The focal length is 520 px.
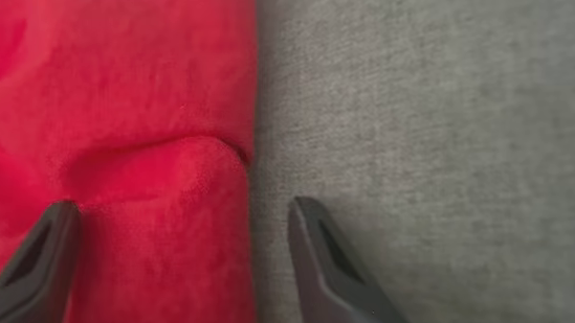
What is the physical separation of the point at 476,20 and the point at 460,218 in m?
0.036

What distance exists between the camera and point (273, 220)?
11.3 centimetres

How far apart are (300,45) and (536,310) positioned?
2.80 inches

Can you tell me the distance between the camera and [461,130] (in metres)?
0.098

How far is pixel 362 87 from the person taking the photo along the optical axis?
0.363ft

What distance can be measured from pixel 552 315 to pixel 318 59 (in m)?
0.065

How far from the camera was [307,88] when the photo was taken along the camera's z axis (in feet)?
0.388

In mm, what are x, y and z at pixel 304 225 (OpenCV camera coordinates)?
(3, 12, 97)

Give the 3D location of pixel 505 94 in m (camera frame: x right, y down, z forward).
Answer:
(0.036, -0.011, 0.095)

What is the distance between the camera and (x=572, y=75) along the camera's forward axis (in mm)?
91

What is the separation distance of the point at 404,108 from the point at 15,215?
0.088m

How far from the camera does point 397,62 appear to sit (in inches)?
4.25

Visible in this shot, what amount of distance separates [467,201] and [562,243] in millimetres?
15

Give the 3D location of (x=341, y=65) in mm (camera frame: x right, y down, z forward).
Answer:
(11, -21, 115)

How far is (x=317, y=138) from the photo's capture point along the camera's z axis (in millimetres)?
113

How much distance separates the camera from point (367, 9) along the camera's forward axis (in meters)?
0.116

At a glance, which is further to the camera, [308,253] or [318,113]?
[318,113]

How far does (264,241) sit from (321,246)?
24 millimetres

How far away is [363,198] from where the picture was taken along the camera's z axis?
0.340 ft
